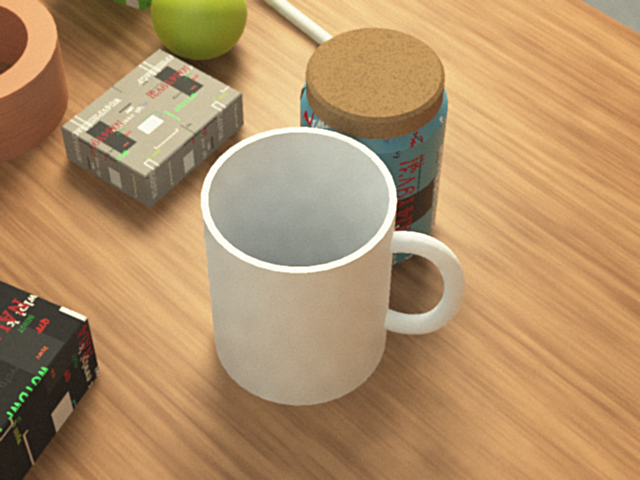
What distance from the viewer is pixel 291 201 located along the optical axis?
25.77 inches

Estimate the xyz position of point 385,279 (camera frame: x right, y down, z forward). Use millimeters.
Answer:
(31, 19, 607)

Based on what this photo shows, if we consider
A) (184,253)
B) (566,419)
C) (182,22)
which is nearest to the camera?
(566,419)

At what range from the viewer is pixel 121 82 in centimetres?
75.4

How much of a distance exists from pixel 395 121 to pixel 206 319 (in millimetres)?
152

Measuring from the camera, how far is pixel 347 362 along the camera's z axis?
625mm

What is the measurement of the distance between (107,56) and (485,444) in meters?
0.355

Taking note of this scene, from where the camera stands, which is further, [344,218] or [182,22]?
[182,22]

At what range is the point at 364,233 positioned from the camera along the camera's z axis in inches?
25.59

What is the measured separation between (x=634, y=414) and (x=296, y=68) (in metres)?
0.307

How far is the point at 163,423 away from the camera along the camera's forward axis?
2.083 ft

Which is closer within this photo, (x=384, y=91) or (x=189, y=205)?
(x=384, y=91)

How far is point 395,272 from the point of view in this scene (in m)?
0.698

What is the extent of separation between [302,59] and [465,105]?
0.108 m

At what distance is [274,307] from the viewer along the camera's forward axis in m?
0.582

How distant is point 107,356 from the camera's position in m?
0.661

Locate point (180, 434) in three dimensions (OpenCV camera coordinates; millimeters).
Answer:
(-69, 96, 631)

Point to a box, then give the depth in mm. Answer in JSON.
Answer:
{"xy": [153, 127], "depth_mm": 730}
